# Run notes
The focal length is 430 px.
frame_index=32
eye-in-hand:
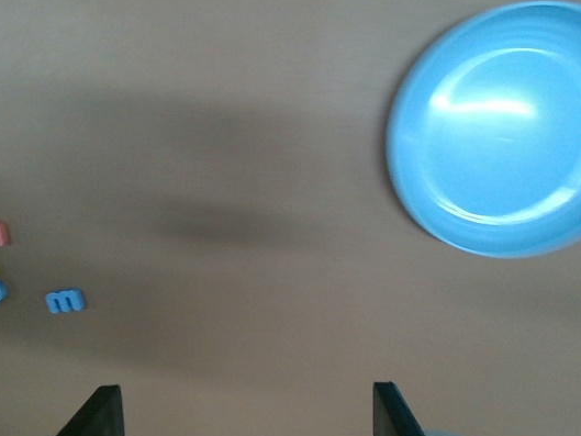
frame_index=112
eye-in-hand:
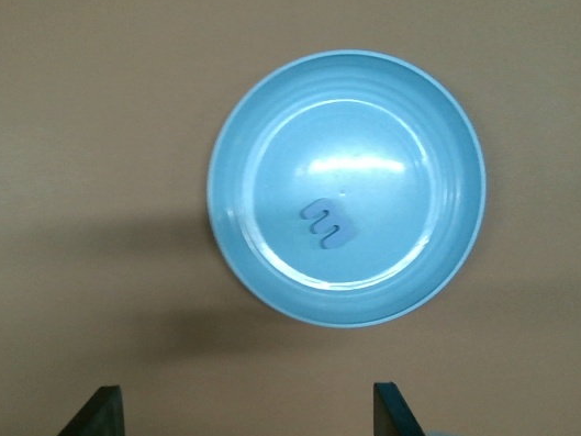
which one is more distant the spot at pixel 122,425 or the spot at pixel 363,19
The spot at pixel 363,19.

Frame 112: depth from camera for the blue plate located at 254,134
315 mm.

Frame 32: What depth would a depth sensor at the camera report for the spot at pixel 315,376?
441 mm.

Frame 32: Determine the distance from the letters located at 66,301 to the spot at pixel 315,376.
275 mm.

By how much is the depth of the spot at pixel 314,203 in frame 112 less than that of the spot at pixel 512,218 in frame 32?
53 mm.

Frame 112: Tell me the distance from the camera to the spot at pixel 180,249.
332 mm.

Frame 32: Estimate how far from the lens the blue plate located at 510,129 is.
359 mm.

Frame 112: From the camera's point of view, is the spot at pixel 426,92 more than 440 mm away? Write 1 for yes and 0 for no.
0

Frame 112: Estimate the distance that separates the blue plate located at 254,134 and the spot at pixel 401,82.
111 mm.

